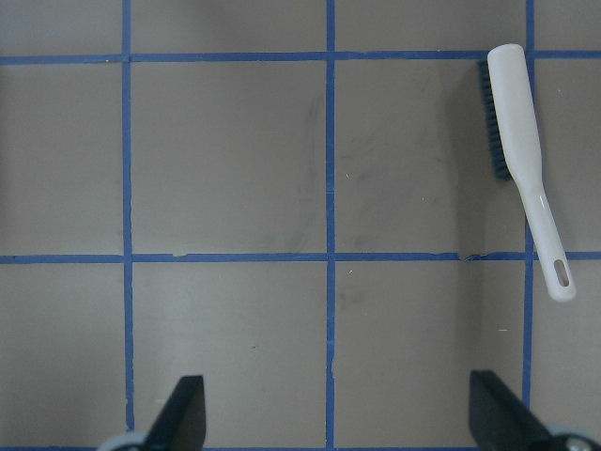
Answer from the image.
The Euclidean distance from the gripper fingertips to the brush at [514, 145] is 40.2 centimetres.
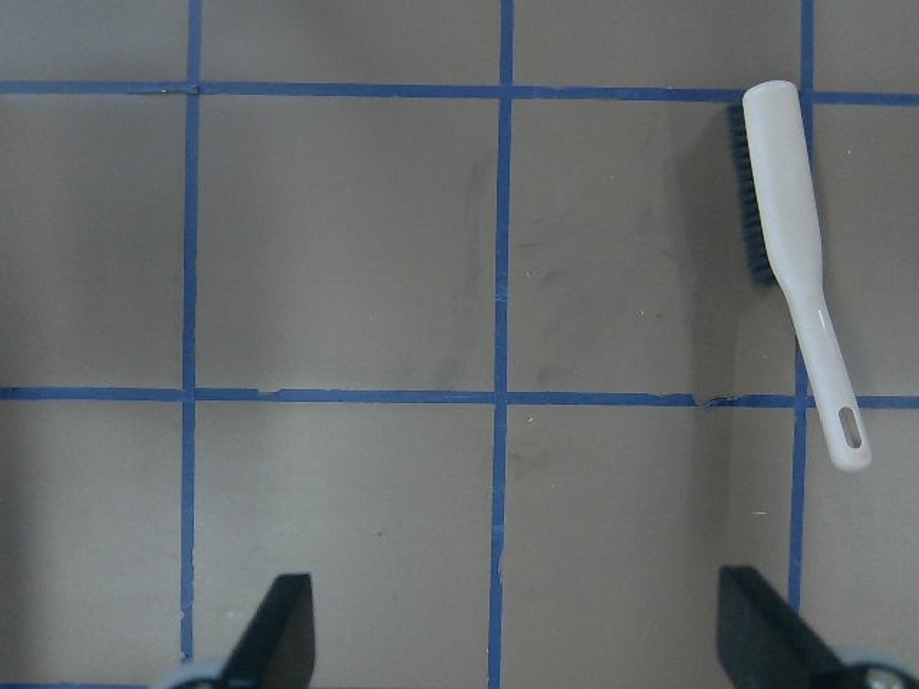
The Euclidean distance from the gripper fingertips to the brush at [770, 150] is 41.9 centimetres.
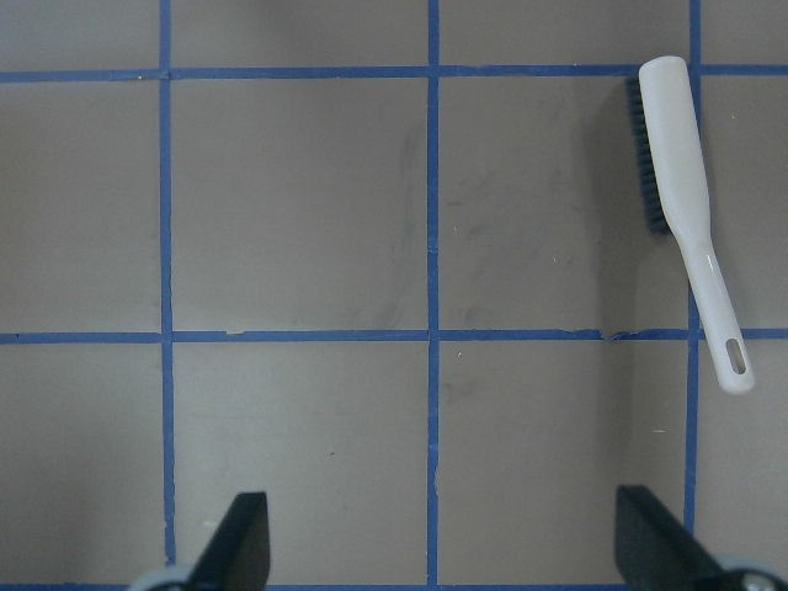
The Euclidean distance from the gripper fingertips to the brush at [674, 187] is 40.2 centimetres.
